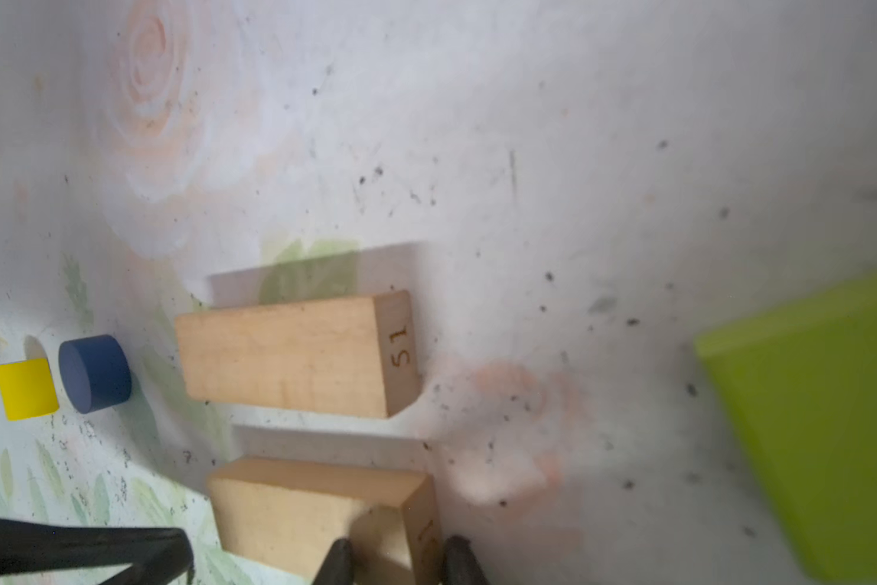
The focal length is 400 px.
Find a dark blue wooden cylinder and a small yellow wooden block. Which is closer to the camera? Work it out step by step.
Dark blue wooden cylinder: at (94, 374), depth ~ 16.1 cm
Small yellow wooden block: at (26, 390), depth ~ 21.8 cm
Compare the depths: 16.1 < 21.8
Answer: dark blue wooden cylinder
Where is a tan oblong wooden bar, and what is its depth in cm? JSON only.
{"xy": [284, 357], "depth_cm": 9.6}
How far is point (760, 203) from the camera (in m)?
0.058
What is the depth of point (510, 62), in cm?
7.2
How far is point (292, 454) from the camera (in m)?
0.123
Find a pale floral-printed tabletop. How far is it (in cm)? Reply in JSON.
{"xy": [517, 111], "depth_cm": 7.3}
